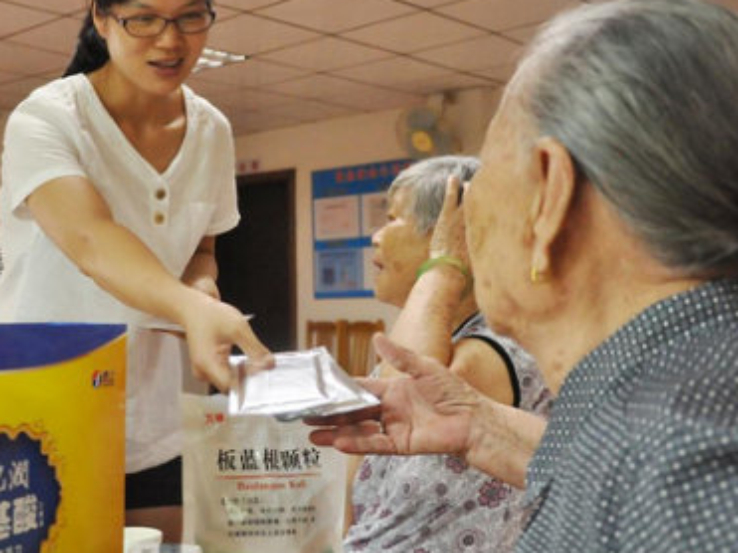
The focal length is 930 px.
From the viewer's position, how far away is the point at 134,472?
4.24ft

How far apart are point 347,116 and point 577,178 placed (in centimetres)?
659

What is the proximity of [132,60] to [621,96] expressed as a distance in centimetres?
83

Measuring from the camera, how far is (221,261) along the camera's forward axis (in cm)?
838

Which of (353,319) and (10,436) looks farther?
(353,319)

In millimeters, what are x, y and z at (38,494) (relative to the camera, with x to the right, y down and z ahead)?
(-280, 185, 774)

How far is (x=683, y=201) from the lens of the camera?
0.72 m

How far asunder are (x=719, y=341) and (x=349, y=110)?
6523 millimetres

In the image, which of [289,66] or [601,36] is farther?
[289,66]

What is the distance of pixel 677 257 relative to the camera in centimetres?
74

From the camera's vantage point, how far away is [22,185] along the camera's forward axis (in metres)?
1.25

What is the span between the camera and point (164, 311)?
1.13 metres

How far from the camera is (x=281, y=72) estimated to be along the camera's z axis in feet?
19.1

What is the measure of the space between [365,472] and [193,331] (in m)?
0.70

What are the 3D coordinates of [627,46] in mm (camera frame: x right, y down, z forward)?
(201, -179, 744)

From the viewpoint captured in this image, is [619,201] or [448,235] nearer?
[619,201]

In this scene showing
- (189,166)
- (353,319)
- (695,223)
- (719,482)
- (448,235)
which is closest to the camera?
(719,482)

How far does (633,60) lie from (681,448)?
0.30m

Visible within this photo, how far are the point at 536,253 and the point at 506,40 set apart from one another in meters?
4.72

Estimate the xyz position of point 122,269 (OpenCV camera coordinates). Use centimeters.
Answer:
(-32, -1, 118)

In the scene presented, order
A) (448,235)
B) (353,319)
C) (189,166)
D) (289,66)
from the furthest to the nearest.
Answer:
(353,319) > (289,66) > (448,235) > (189,166)

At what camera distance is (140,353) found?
1.36 meters

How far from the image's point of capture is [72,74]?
57.3 inches
